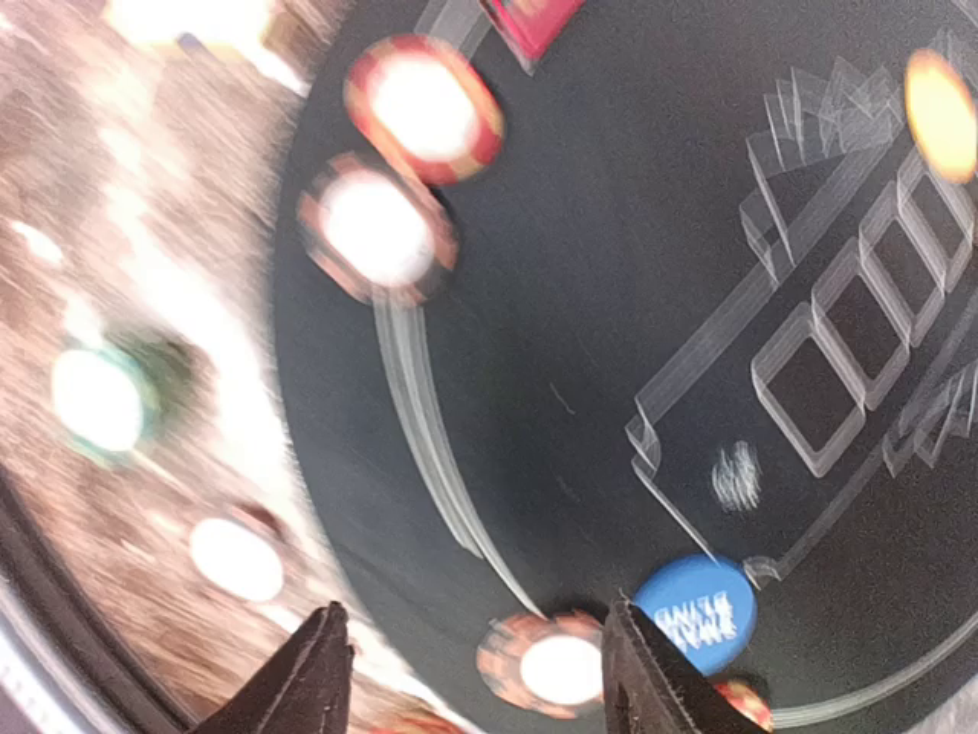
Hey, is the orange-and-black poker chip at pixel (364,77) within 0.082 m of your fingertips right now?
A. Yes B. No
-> B
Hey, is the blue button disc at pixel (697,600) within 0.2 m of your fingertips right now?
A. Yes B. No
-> A
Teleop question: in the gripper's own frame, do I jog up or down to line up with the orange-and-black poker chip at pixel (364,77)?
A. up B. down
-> A
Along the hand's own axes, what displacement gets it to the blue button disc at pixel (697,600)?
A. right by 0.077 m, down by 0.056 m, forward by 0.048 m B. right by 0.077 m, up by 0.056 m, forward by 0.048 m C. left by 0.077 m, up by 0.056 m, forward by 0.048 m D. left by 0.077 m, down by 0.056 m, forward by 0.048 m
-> A
